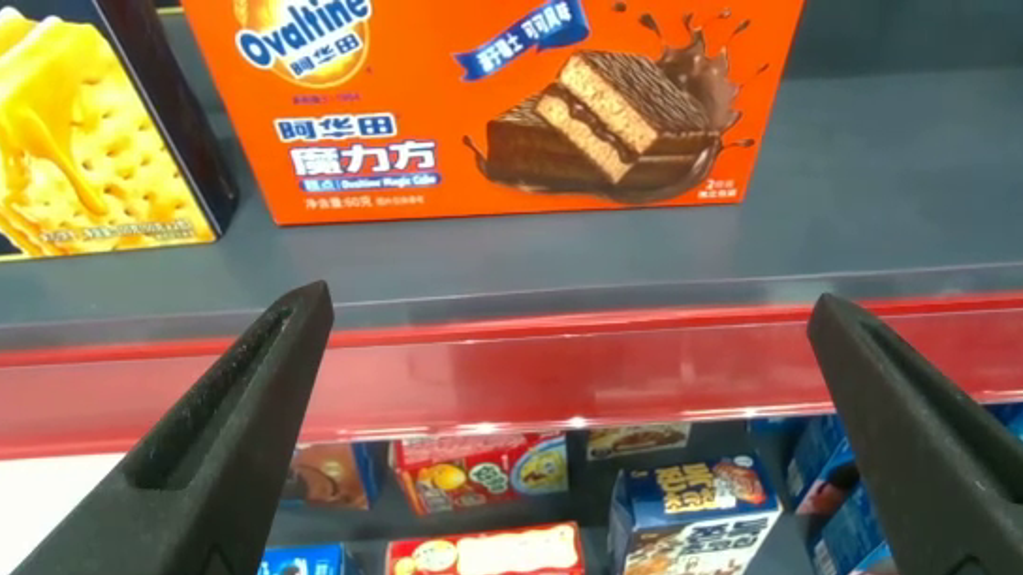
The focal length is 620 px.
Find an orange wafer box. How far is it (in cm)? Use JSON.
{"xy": [491, 104], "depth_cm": 19.8}
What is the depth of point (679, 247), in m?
0.221
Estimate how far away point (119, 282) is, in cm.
21.7
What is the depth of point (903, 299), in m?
0.215
